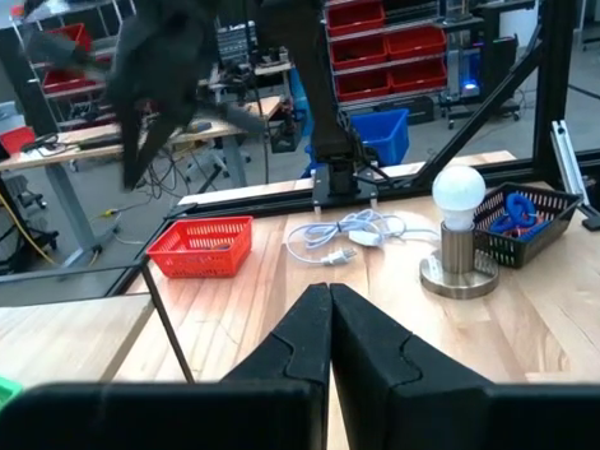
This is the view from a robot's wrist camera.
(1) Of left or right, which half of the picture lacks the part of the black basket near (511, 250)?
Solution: left
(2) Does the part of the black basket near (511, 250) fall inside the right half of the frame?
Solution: yes
